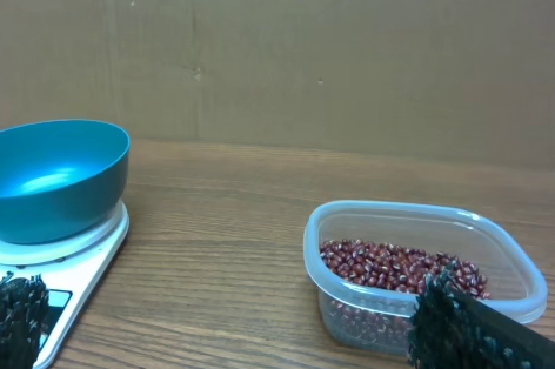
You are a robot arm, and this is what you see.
Operator: Would you need to slide right to line up with the scale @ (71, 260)? Answer in JSON.
Robot: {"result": false}
Operator: Is the bowl @ (32, 180) on the gripper's right or left side? Answer in JSON.
Robot: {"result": "left"}
Operator: Robot self-check: advance 390 millimeters in gripper direction; still short of the scale? Answer in JSON.
Robot: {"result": false}
Operator: find the forward offset of the bowl @ (32, 180) from the fingertips along the gripper's pointing direction
In millimetres, please. Answer in JSON.
Robot: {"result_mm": 302}
